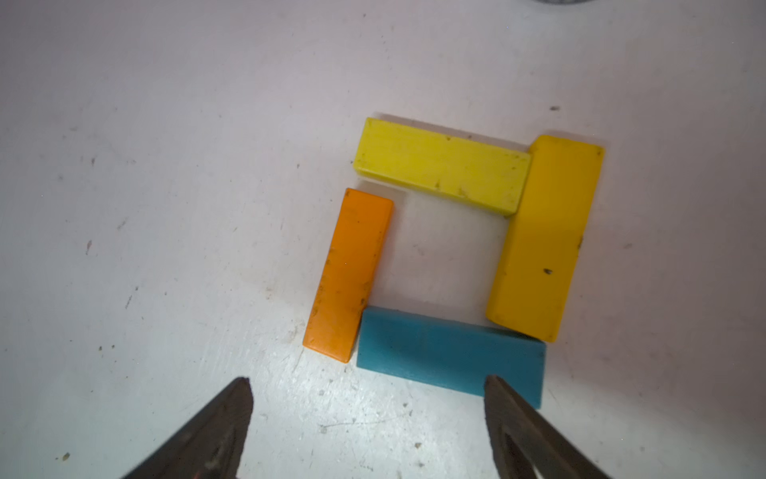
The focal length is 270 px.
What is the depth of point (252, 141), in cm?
18.4
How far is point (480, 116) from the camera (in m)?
0.158
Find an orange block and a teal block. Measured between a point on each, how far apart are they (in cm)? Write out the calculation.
Orange block: at (365, 210), depth ~ 15.0 cm
Teal block: at (427, 350), depth ~ 13.9 cm
Gap in the image plane ~ 7.6 cm
Depth gap = 15.0 - 13.9 = 1.1 cm
Distance = sqrt(gap in the image plane**2 + depth gap**2) = sqrt(7.6**2 + 1.1**2) = 7.7 cm
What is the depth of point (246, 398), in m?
0.088
